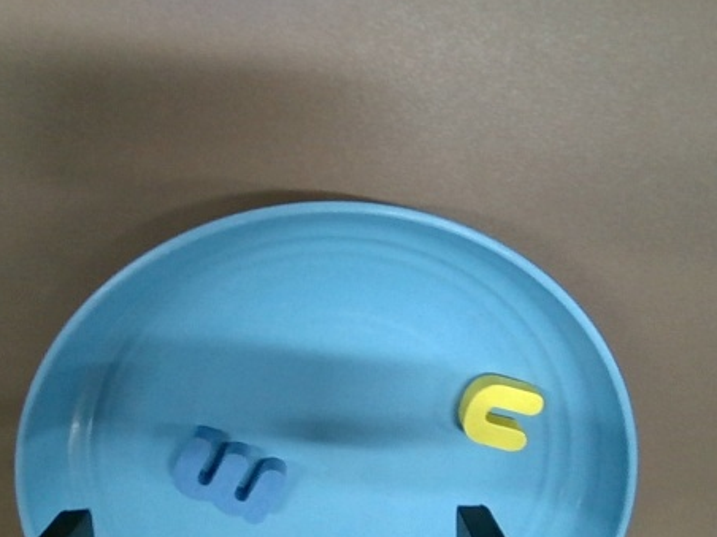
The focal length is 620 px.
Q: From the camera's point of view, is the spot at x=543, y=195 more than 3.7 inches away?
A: Yes.
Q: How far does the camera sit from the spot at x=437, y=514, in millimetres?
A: About 219 millimetres.
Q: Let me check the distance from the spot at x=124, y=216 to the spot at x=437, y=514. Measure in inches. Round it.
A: About 6 inches.
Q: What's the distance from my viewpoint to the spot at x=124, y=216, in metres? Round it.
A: About 0.18 metres.
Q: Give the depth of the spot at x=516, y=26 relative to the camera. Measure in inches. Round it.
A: About 7 inches.
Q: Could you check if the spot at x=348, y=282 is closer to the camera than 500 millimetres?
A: Yes.
